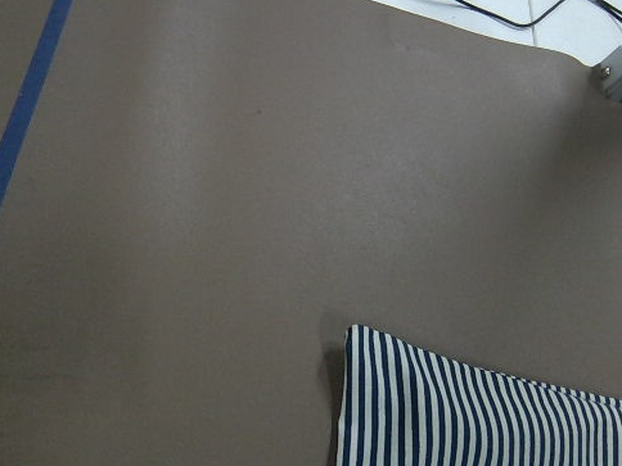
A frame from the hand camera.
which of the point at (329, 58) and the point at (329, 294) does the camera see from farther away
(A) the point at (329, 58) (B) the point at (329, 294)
(A) the point at (329, 58)
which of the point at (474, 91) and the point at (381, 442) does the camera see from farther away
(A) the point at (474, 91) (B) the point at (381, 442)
(A) the point at (474, 91)
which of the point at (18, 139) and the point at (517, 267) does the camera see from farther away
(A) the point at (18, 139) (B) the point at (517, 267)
(B) the point at (517, 267)
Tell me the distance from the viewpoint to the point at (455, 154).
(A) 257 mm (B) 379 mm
(B) 379 mm
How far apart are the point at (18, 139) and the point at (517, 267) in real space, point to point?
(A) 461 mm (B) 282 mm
(B) 282 mm
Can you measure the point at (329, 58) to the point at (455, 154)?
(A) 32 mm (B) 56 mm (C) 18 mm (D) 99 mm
(D) 99 mm
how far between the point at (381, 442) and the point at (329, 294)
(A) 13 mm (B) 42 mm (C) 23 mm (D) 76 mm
(D) 76 mm
